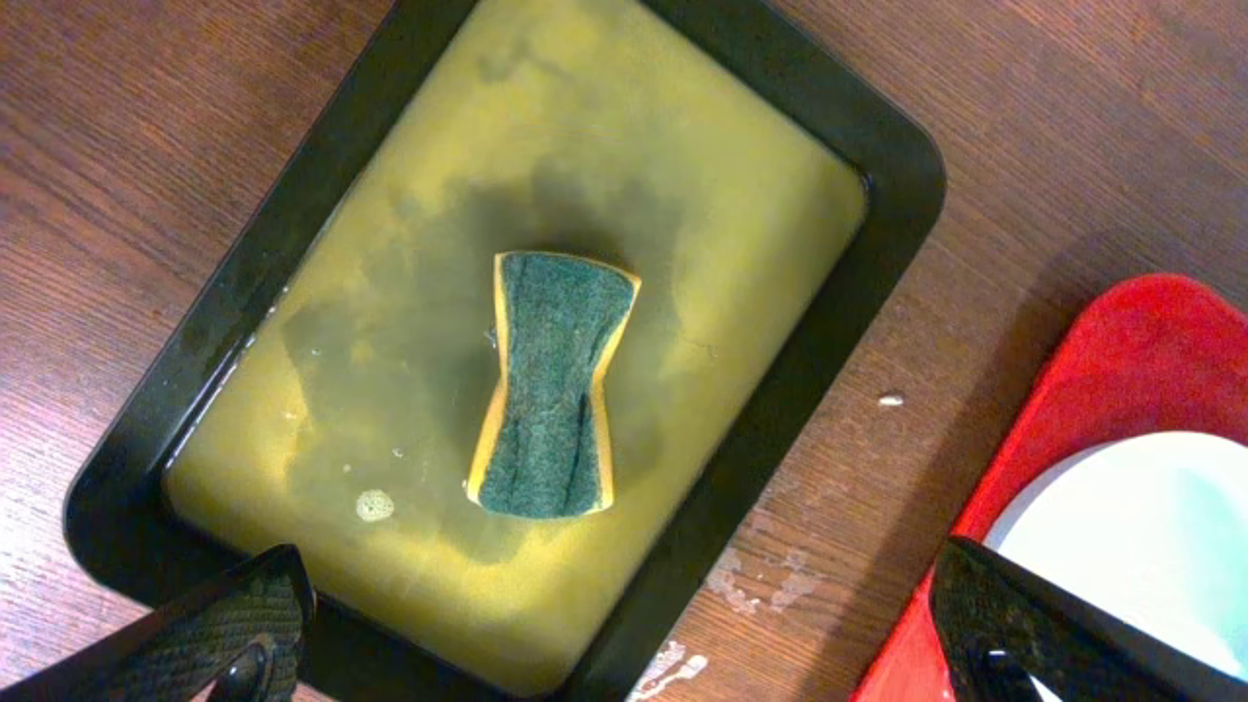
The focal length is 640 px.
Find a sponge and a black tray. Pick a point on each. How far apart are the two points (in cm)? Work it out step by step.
Sponge: pixel (539, 478), depth ~ 21.8 cm
Black tray: pixel (141, 552), depth ~ 20.5 cm
Difference in the image plane ~ 13.0 cm
Depth difference = 21.8 - 20.5 = 1.3 cm
Straight-line distance = sqrt(difference in the image plane**2 + depth difference**2) = sqrt(13.0**2 + 1.3**2) = 13.1 cm
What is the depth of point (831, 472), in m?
0.272
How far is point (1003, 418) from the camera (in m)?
0.283
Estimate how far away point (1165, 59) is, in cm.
28.3
